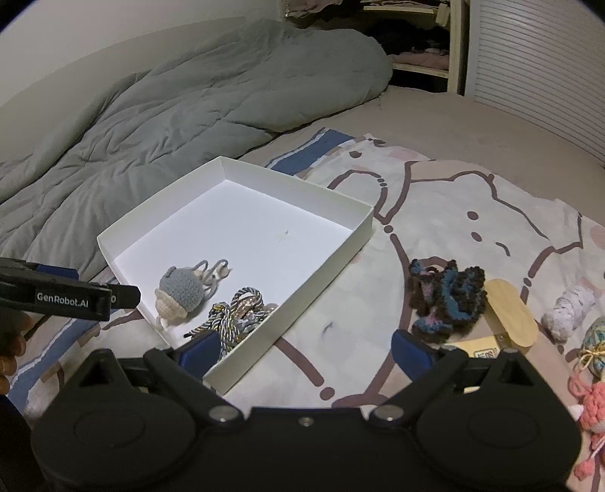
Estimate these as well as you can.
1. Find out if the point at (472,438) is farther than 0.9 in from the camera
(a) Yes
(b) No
a
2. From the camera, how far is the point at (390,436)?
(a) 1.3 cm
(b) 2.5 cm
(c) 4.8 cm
c
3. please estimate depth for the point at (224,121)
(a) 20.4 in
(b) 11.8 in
a
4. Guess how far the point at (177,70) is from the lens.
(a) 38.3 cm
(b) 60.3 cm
b
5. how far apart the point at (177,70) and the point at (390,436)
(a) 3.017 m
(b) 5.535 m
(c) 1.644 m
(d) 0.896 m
d
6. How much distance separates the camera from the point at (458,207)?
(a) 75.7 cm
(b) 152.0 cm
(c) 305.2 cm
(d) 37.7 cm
d
